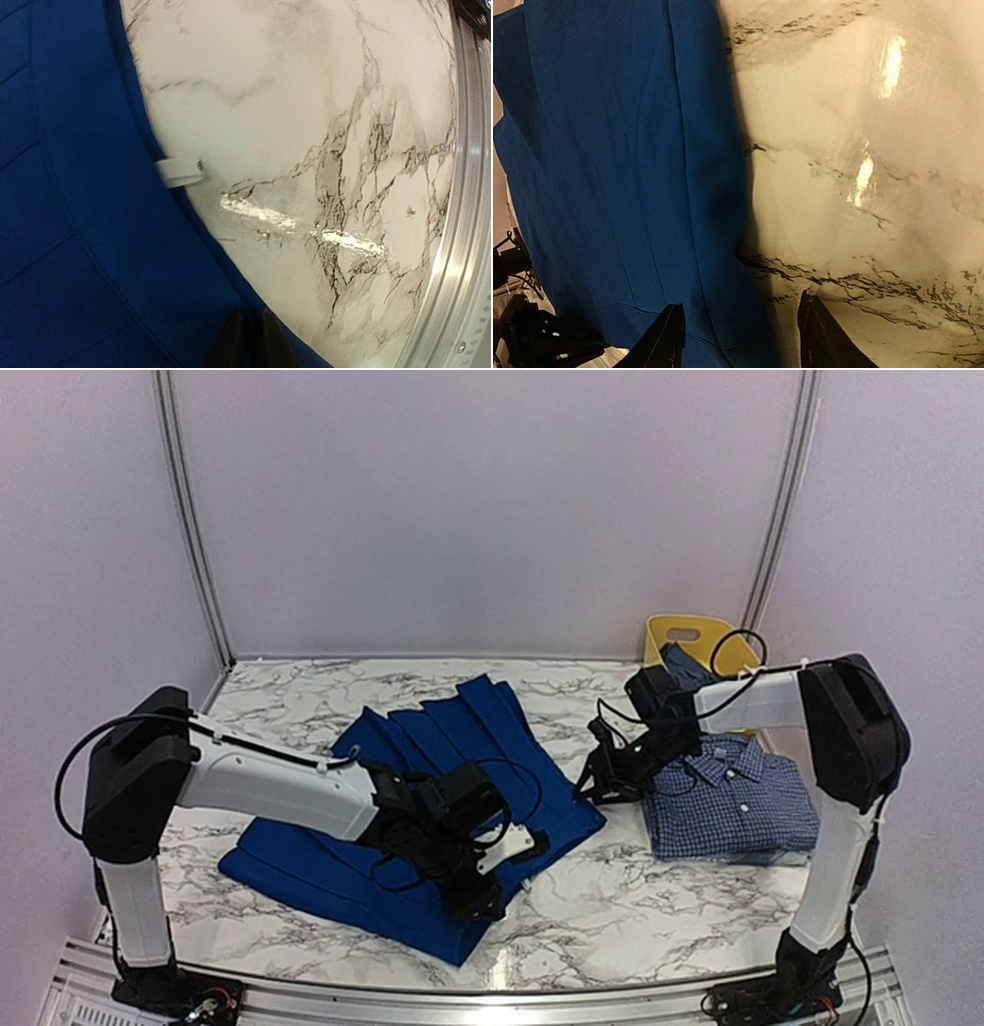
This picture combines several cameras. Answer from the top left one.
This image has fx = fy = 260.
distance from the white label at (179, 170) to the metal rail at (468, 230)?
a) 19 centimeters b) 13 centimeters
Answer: a
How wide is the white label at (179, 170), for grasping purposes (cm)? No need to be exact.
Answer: 1 centimeter
